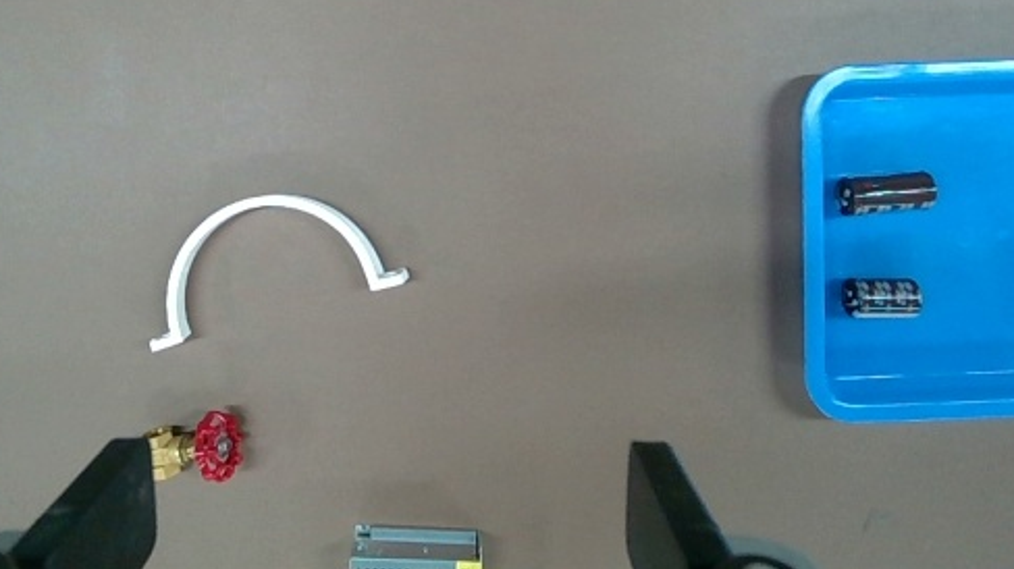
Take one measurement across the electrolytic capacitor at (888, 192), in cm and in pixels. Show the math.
Physical span ≈ 6.9 cm
Edges: (838, 197), (935, 189)
Span in pixels = √((935 - 838)² + (197 - 189)²) = 97 px
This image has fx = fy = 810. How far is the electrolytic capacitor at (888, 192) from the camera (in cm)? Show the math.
Distance from the camera = focal length · physical span / span in pixels = 810 · 6.9 / 97 = 57.6 cm
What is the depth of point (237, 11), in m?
0.610
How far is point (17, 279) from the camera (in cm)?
62.2
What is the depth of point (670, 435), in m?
0.624
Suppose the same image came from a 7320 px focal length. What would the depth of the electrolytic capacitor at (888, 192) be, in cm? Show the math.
Distance from the camera = focal length · physical span / span in pixels = 7320 · 6.9 / 97 = 520.7 cm
